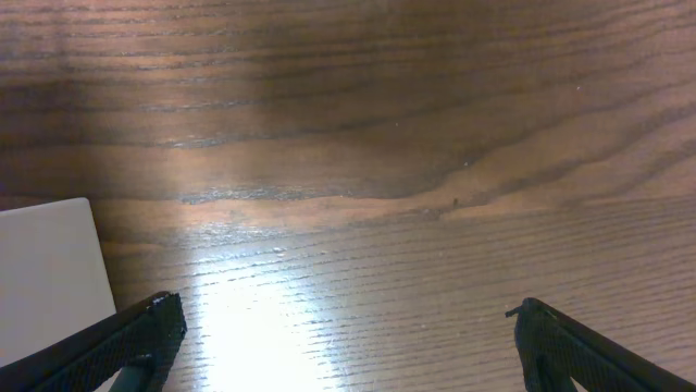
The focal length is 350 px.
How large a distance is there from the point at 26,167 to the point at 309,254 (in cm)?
13.6

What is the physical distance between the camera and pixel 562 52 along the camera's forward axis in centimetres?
17.7

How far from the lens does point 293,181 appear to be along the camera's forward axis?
17.1cm

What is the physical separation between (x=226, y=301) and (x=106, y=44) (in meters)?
0.131

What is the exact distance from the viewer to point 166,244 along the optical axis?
0.169m

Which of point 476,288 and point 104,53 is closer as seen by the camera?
point 104,53

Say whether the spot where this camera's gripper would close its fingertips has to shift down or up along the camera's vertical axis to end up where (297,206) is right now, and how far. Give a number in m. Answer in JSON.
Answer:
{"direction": "up", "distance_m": 0.029}

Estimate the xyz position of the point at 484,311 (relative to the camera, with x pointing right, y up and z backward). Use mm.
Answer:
(75, -63, -188)

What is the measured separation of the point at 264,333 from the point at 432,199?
0.355 feet

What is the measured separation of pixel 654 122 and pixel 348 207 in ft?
0.554

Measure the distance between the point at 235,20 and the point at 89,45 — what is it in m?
0.066

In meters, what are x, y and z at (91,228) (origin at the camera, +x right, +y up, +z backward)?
(-0.118, -0.016, -0.164)

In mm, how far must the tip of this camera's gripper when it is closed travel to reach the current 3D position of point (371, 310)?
91

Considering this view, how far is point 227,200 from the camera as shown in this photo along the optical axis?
0.170 metres

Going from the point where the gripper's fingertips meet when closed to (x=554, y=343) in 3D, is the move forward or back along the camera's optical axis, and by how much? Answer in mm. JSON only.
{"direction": "back", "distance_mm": 18}

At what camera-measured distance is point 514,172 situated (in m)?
0.181

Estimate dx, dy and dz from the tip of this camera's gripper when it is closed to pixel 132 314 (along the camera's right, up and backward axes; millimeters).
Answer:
(-50, 7, 13)

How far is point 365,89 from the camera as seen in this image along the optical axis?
0.559 feet

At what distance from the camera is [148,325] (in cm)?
8.3

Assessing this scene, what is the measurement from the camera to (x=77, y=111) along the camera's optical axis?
0.159 metres

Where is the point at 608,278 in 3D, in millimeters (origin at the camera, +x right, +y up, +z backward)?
(145, -46, -192)

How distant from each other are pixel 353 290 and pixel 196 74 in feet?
0.421

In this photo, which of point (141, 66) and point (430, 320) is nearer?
point (141, 66)

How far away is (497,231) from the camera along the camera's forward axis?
0.602 feet
